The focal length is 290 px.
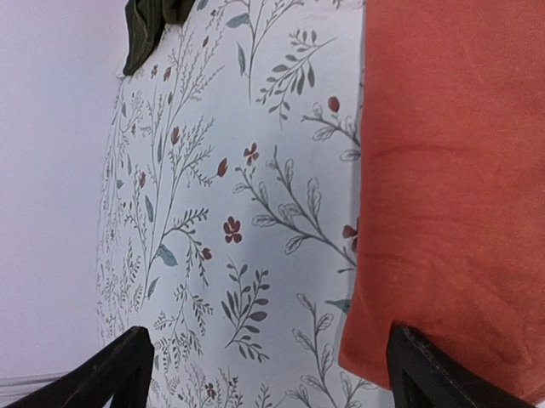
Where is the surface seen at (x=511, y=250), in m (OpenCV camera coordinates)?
(0.074, 0.015, 0.067)

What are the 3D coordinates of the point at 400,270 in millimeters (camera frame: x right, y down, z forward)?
(47, 25, 95)

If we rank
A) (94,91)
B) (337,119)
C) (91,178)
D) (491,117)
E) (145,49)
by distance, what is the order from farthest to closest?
(91,178), (94,91), (145,49), (337,119), (491,117)

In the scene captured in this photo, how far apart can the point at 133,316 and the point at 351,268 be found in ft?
0.92

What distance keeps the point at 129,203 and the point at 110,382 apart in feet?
0.86

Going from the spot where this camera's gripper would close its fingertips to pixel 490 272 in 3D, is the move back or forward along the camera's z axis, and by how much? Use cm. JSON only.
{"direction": "back", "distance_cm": 2.2}

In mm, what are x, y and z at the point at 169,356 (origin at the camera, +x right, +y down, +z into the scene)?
(-93, 144, 229)

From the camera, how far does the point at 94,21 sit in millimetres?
310

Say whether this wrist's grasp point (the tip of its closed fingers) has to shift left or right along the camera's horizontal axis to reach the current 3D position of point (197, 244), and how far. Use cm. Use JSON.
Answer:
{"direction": "left", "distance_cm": 5.0}

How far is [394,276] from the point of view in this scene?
0.318 feet

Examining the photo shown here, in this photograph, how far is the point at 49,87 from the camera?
11.87 inches

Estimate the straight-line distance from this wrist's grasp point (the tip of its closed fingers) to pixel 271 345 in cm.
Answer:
5.6

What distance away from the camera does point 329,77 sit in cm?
12.5

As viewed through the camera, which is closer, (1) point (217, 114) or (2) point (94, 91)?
(1) point (217, 114)

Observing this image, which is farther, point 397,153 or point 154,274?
point 154,274

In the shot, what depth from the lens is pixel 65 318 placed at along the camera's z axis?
395 millimetres

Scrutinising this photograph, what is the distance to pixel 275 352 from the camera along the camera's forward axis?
14.1 cm

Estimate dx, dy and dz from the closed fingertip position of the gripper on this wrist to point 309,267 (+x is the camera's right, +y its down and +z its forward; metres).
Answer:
(0.018, -0.021, 0.035)

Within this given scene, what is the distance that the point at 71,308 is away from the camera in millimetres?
399

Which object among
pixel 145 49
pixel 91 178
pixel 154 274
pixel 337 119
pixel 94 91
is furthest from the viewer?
pixel 91 178

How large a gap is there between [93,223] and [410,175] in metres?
0.46

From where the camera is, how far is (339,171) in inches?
4.74

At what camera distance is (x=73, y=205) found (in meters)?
0.37

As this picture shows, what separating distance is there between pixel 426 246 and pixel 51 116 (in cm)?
44.6

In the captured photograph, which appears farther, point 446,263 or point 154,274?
point 154,274

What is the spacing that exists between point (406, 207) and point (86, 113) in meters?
0.43
